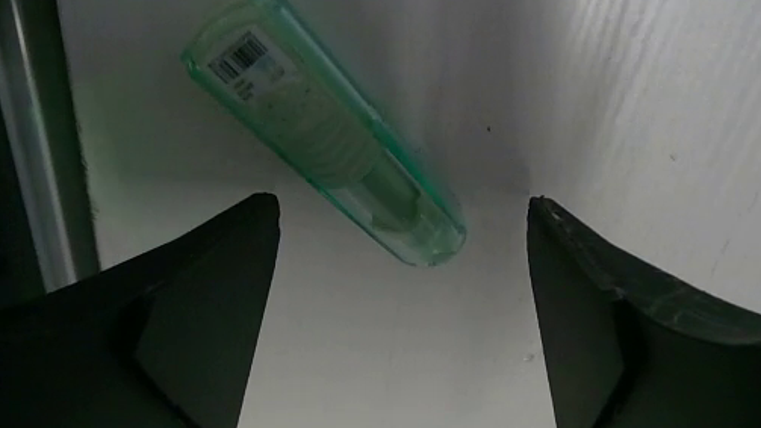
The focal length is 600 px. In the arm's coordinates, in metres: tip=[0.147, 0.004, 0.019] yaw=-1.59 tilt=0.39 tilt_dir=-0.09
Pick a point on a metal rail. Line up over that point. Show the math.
Metal rail: at (9, 29)
Going straight down, the gripper lands at: (400, 205)
Offset right in the image ≈ -0.091 m
Offset up in the image ≈ 0.042 m
Image right, in the arm's axes = (cos(yaw), sin(yaw)) = (cos(-1.59), sin(-1.59)) = (-0.019, -1.000)
Image up, in the arm's axes = (-sin(yaw), cos(yaw)) = (1.000, -0.019)
Move = offset right × image right + offset up × image up = -0.091 × (-0.019, -1.000) + 0.042 × (1.000, -0.019) = (0.044, 0.090) m
New position = tip + move = (0.147, 0.004) + (0.044, 0.090) = (0.191, 0.094) m
Length of the move = √(0.044² + 0.090²) = 0.100 m
Lined up already (within 0.02 m)? 0.100 ≥ 0.02, so no
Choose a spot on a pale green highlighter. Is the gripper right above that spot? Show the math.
Pale green highlighter: at (319, 127)
Going straight down, the gripper lands at: (400, 205)
Offset right in the image ≈ -0.017 m
Offset up in the image ≈ 0.023 m
Image right, in the arm's axes = (cos(yaw), sin(yaw)) = (cos(-1.59), sin(-1.59)) = (-0.019, -1.000)
Image up, in the arm's axes = (-sin(yaw), cos(yaw)) = (1.000, -0.019)
Move = offset right × image right + offset up × image up = -0.017 × (-0.019, -1.000) + 0.023 × (1.000, -0.019) = (0.023, 0.017) m
New position = tip + move = (0.147, 0.004) + (0.023, 0.017) = (0.170, 0.021) m
Length of the move = √(0.023² + 0.017²) = 0.029 m
Lined up (within 0.02 m)? 0.029 ≥ 0.02, so no
